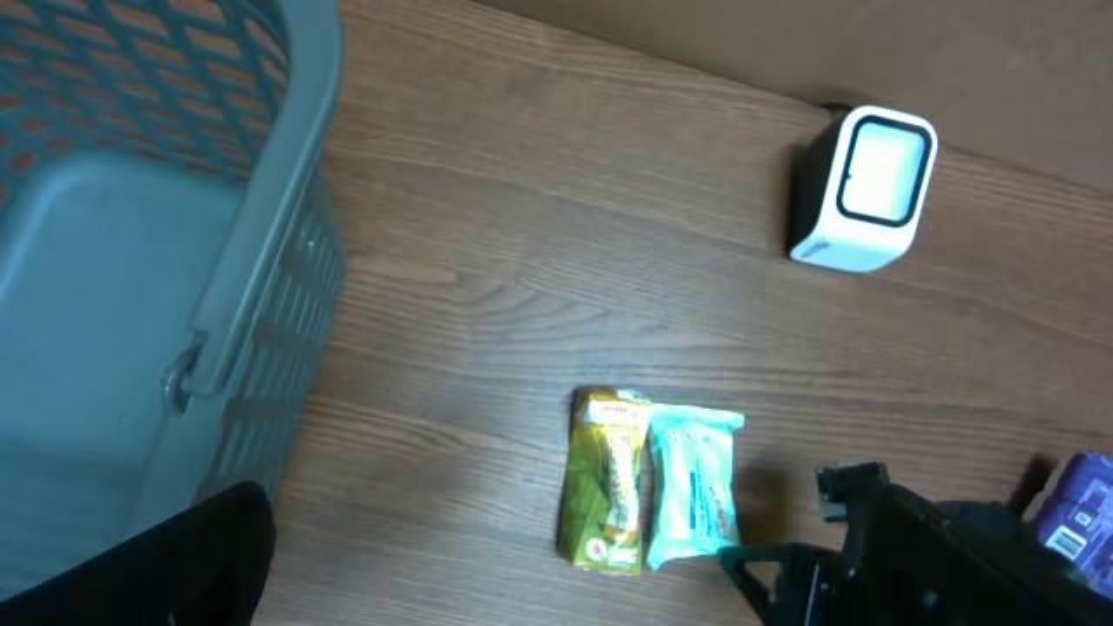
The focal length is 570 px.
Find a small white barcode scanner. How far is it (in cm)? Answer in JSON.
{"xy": [863, 166], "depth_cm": 46.5}
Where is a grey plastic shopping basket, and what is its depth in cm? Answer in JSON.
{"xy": [171, 263], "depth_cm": 42.3}
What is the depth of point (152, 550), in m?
0.071
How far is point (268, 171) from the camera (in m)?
0.185
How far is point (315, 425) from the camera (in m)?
0.436
